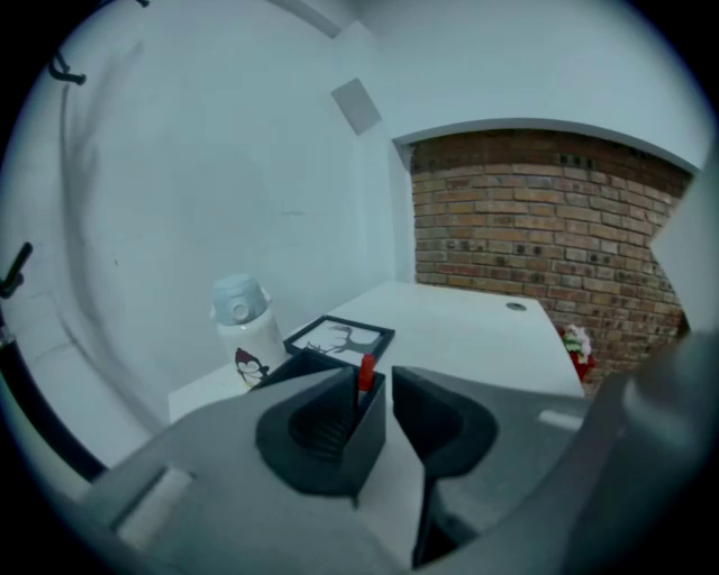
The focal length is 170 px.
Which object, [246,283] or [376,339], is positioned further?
[376,339]

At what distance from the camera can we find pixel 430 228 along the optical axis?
76.0 centimetres

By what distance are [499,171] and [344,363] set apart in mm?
873

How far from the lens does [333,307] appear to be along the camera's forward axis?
63.3 centimetres

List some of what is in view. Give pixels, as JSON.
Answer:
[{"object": "pen", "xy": [364, 373]}]

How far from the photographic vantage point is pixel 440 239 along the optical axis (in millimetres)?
747

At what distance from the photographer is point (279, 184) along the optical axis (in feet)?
1.349

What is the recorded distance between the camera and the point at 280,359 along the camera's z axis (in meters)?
0.218

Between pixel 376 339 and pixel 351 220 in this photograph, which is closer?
pixel 376 339

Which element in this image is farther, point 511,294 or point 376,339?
point 511,294

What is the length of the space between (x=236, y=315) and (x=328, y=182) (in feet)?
1.814

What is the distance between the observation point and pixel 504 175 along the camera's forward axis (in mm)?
506

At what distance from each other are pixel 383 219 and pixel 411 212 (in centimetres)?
19.9

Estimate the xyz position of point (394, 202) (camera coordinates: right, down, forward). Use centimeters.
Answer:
(12.6, -34.1, 66.1)

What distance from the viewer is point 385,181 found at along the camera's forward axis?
0.629 m

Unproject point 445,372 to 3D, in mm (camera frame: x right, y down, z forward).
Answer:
(131, 143, 243)

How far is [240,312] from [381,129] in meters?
0.822

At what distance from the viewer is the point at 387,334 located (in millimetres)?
345
